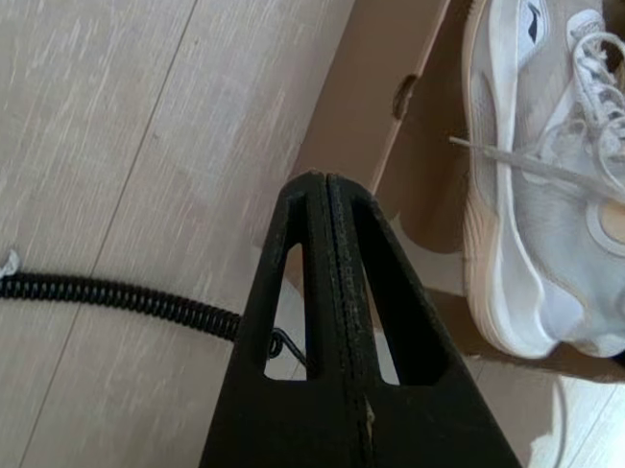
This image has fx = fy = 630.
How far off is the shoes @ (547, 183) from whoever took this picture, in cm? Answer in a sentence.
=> The distance between the lens and the shoes @ (547, 183) is 40.9 cm.
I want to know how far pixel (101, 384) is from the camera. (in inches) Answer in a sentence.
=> The distance from the camera to pixel (101, 384) is 19.9 in.
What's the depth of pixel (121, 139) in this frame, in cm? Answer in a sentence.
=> From where the picture was taken, pixel (121, 139) is about 44.9 cm away.
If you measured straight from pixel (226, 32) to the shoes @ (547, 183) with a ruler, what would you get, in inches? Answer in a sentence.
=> The 3D distance between pixel (226, 32) and the shoes @ (547, 183) comes to 9.7 in.
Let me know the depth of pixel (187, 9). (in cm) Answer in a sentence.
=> The distance from the camera to pixel (187, 9) is 43.6 cm.
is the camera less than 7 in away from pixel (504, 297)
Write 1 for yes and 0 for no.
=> 0
